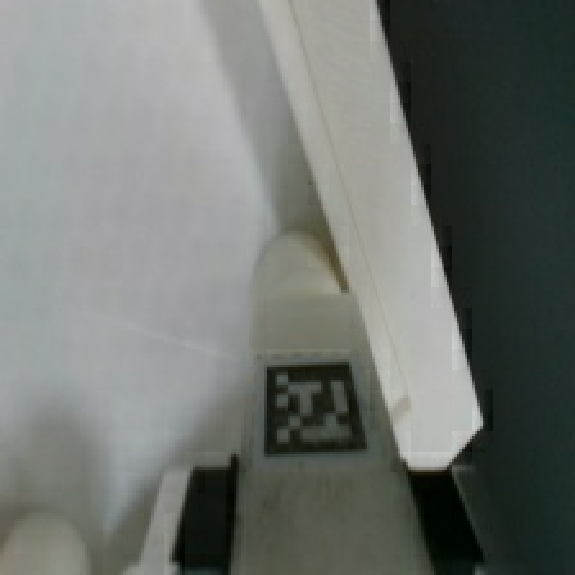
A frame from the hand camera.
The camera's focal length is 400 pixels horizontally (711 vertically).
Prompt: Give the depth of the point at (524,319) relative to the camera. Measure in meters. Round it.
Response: 0.17 m

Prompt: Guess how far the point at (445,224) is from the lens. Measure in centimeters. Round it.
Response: 15 cm

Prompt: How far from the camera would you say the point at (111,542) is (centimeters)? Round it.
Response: 16 cm

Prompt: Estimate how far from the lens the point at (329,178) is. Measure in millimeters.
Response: 118 mm

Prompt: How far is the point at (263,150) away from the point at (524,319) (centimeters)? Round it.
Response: 11 cm

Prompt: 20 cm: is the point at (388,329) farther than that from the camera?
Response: no

